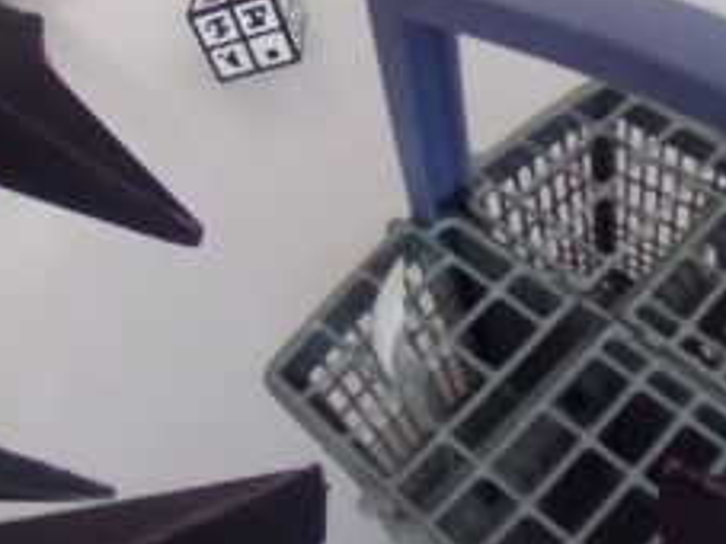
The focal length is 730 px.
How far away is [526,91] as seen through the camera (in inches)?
15.75

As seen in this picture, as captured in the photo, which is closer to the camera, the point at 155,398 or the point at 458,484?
the point at 458,484

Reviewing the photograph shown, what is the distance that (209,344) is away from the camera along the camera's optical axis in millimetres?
363

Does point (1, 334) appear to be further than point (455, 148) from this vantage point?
Yes

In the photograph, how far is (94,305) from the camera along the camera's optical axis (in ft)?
1.323

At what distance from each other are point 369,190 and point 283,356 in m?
0.204

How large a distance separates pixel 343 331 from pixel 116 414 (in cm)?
20.4

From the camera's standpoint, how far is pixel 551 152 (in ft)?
0.721

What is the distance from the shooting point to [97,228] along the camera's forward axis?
0.440 m

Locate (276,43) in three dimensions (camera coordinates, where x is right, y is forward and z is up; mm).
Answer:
(-60, 460, 148)

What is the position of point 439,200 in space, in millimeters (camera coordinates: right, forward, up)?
(21, 201, 20)

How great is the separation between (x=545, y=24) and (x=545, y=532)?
11.2 centimetres

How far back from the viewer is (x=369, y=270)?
206mm

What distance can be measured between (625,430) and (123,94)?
46.3 cm

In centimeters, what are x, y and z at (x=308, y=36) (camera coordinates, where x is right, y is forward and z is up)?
(-4.2, 48.8, 16.2)

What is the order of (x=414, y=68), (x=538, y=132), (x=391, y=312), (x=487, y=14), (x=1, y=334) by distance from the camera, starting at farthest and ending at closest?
(x=1, y=334) → (x=538, y=132) → (x=391, y=312) → (x=414, y=68) → (x=487, y=14)

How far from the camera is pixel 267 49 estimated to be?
0.463 meters

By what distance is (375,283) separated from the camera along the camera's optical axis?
0.669ft

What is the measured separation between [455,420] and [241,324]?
21.0 cm

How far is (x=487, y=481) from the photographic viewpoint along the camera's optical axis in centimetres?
16.5

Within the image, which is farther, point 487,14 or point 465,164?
point 465,164

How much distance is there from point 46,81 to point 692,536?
0.609 ft

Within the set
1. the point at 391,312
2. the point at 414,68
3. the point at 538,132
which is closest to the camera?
the point at 414,68
